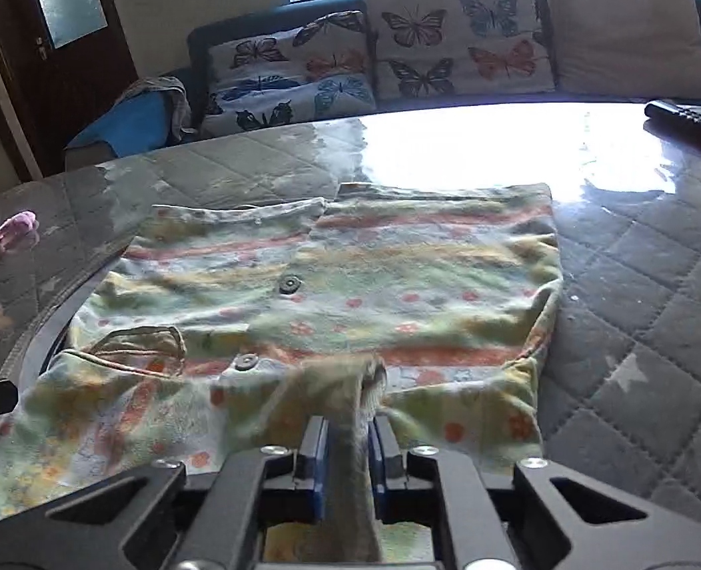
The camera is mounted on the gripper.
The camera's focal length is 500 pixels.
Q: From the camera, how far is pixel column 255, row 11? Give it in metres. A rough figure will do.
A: 1.63 metres
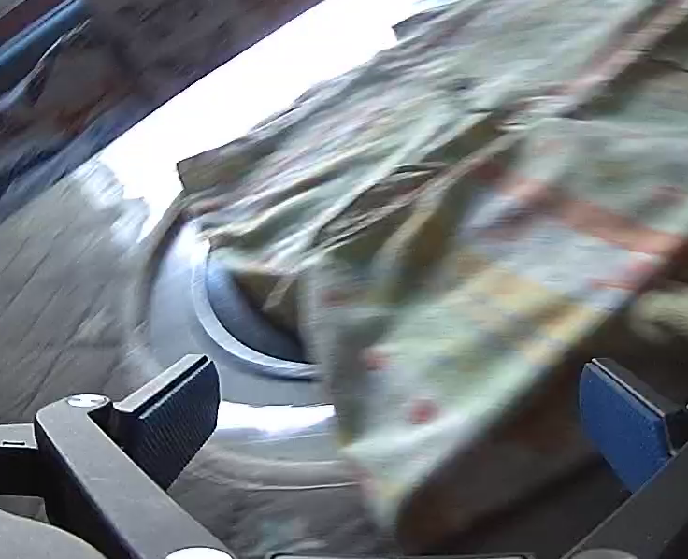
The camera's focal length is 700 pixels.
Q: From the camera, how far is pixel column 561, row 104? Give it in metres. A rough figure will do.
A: 0.31 metres
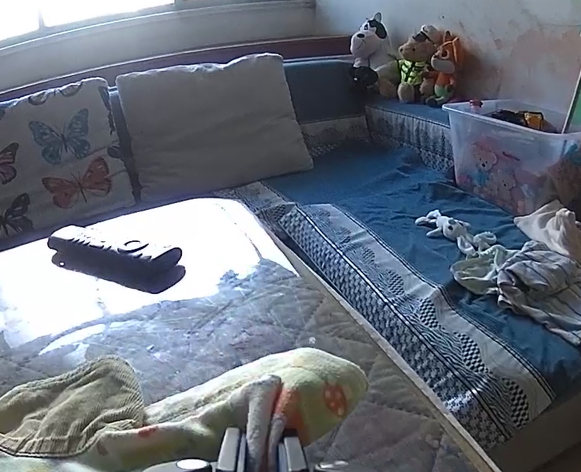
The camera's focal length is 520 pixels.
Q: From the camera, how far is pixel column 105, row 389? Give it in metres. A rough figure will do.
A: 0.23 metres
